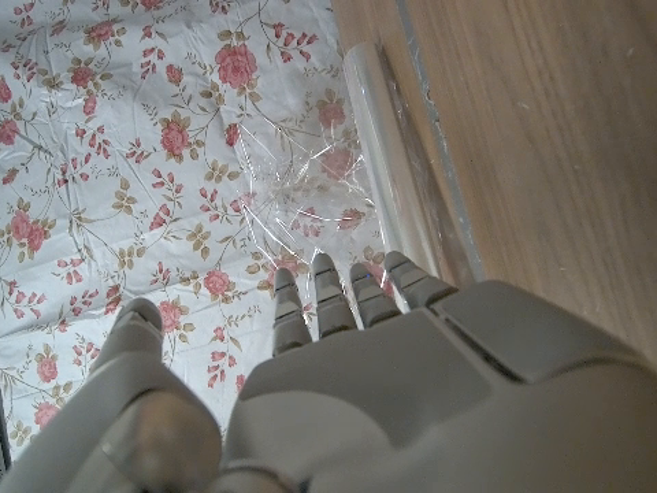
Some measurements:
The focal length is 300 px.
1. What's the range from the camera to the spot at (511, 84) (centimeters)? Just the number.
18.3
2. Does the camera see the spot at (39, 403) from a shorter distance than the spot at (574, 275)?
nope
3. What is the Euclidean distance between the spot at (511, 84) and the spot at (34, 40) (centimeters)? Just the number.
91.6
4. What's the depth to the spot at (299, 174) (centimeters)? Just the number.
58.0
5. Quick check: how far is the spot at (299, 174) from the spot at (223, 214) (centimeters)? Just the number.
16.4
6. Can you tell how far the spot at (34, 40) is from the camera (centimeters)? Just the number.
59.9
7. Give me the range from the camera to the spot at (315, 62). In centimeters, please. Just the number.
59.1
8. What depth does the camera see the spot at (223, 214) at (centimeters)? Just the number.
58.1
